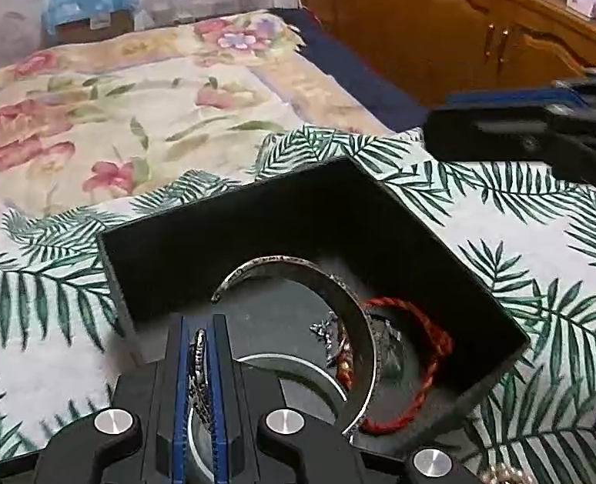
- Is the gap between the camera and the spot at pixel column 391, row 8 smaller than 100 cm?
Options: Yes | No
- No
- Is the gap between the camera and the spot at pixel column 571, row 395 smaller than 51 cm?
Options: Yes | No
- Yes
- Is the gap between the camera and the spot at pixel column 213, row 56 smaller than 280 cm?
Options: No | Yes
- Yes
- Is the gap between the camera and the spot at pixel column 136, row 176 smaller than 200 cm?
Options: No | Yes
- Yes
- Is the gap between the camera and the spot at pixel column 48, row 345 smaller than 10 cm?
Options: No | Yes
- No
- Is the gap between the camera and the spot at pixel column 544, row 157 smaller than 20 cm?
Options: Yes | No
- Yes
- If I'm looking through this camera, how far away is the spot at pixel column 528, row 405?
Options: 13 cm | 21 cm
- 21 cm
